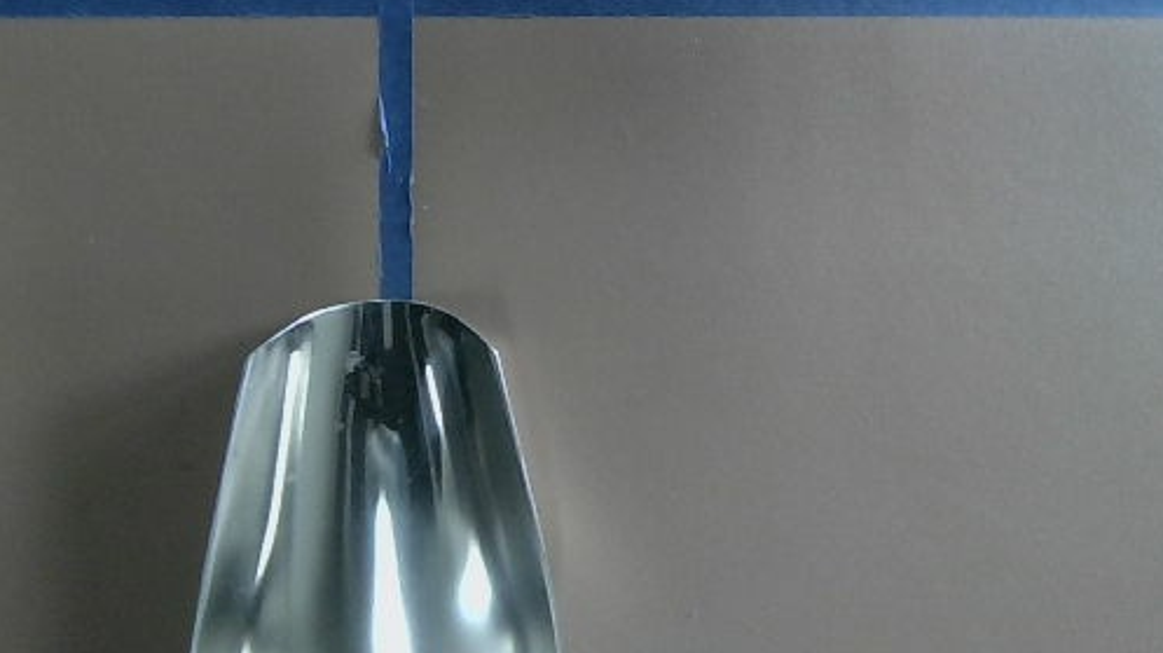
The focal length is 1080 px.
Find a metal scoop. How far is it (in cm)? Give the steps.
Position in the image: (375, 647)
Endpoints: (211, 544), (541, 544)
Size in pixels = 541 − 211 = 330 px
Actual size ≈ 9.0 cm
Distance from the camera = focal length × actual size ÷ size in pixels = 1080 × 9.0 ÷ 330 = 29.5 cm
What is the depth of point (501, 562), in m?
0.305
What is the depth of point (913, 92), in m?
0.329
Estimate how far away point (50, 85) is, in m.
0.318
